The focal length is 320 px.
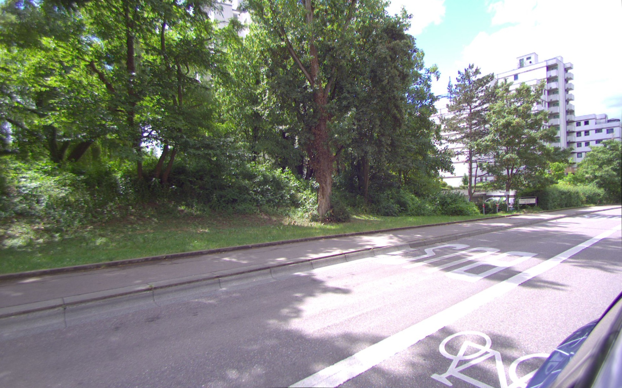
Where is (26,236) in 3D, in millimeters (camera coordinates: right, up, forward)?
(-7412, -1168, 8496)

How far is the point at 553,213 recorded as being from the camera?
1988cm

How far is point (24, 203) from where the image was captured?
32.2 ft

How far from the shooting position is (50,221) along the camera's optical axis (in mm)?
9500

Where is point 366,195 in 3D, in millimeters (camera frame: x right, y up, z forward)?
(3658, -300, 19681)

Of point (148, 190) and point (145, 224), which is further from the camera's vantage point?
point (148, 190)

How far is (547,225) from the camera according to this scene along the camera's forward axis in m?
14.5

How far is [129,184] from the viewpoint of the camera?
12722mm

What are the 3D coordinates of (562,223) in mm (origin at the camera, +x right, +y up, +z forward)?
(11842, -1501, 14899)

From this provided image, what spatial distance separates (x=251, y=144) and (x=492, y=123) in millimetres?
18408

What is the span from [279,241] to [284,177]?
9.24m

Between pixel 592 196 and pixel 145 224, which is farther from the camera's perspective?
pixel 592 196

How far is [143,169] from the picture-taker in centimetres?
1337

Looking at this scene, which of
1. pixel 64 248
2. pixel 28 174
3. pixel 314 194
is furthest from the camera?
pixel 314 194

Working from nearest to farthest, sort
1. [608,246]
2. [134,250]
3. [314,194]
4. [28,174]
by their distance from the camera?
1. [134,250]
2. [608,246]
3. [28,174]
4. [314,194]

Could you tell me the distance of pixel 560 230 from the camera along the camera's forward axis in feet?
40.5

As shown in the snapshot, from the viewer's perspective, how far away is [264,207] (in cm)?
1386

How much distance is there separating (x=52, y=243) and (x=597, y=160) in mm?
51942

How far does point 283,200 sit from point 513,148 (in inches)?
744

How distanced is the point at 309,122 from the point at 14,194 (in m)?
10.3

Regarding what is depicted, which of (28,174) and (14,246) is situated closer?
(14,246)

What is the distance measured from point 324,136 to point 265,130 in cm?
1139

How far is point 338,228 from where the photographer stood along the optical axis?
1023cm
